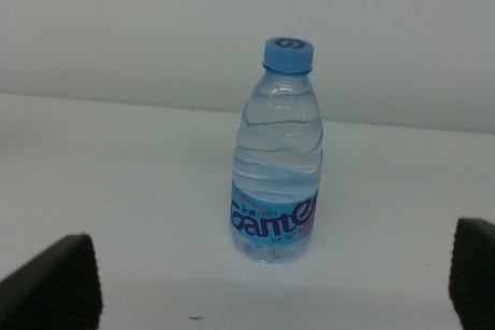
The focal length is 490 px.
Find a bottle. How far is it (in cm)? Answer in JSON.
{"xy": [277, 153], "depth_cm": 32.9}
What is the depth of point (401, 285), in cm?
37.4
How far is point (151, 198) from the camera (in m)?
0.440
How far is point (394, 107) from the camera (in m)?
0.640
